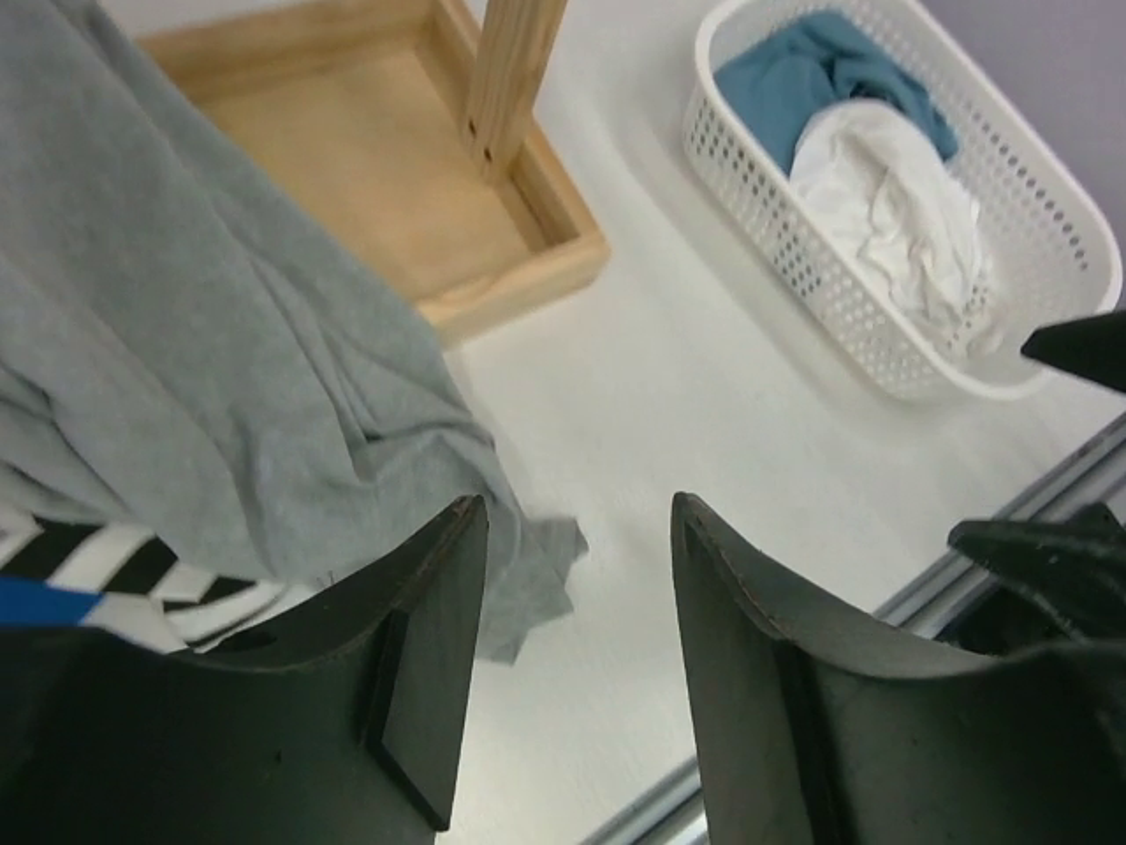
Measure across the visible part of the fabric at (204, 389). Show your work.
True size ≈ 17.7 cm
Endpoints: (79, 521), (339, 249)
Size in pixels = √((339 − 79)² + (521 − 249)²) = 376 px
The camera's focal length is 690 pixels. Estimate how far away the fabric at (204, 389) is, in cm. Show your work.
Depth = focal length × true size ÷ size in pixels = 690 × 17.7 ÷ 376 = 32.5 cm
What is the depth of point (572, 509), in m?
0.446
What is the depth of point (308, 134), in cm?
46.5
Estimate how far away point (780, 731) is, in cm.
6.9
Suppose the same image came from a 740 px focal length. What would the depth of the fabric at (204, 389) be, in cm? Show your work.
Depth = focal length × true size ÷ size in pixels = 740 × 17.7 ÷ 376 = 34.8 cm
